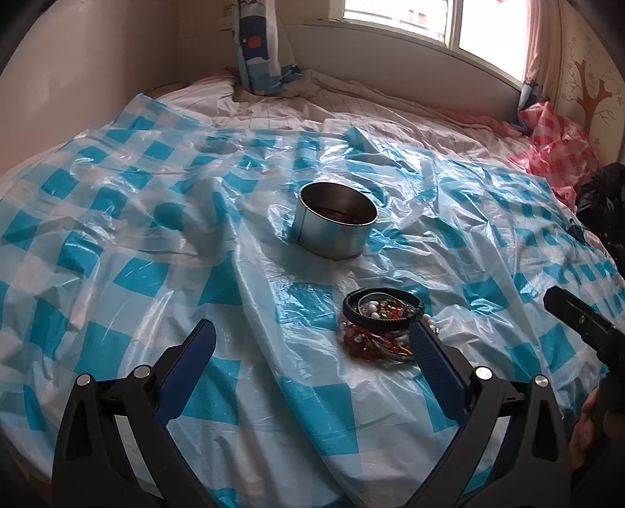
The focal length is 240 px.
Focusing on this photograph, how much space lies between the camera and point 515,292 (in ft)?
0.693

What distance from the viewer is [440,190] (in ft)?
1.379

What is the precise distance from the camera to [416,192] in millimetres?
408

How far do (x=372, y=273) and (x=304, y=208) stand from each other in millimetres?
105

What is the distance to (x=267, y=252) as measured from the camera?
10.58 inches

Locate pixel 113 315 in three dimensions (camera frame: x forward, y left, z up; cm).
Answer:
(16.8, 18.9, -5.9)

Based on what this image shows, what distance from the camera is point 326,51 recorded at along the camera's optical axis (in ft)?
2.645

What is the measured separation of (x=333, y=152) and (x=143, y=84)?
35.55 inches

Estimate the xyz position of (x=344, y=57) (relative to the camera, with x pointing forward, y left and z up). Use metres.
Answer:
(0.824, -0.158, 0.903)

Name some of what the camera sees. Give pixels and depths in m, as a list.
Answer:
- blue-and-white checked plastic sheet (156,242): 0.264 m

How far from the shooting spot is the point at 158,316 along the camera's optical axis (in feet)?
0.639

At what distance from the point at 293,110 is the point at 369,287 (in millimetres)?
780

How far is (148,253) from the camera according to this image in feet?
0.832

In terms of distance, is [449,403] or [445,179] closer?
[449,403]

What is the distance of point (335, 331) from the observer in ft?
0.660

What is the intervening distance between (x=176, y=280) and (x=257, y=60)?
3.005 ft

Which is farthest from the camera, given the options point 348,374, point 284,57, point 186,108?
point 284,57

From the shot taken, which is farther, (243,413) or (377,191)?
(377,191)
